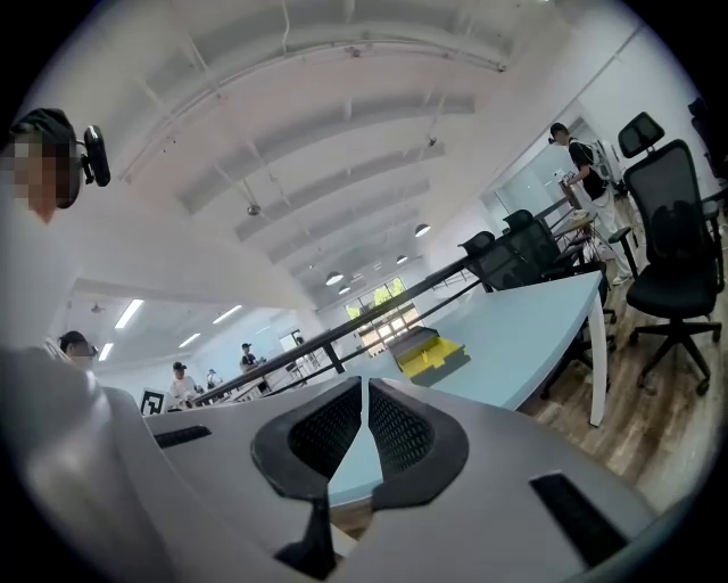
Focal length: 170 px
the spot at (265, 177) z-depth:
2.33 m
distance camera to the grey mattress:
Not in view
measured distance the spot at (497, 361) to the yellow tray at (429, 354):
0.26 m
